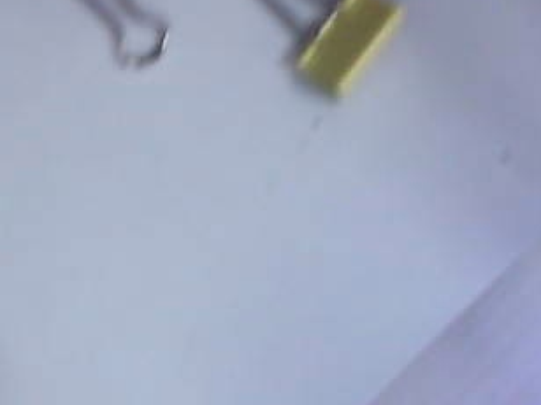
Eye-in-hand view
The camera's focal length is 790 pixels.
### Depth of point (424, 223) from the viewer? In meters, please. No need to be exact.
0.22

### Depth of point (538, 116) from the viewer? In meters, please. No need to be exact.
0.22

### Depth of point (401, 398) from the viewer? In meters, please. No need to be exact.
0.29

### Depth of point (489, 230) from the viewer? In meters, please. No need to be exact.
0.22

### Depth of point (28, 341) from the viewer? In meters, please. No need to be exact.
0.21

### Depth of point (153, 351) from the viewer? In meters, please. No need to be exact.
0.22

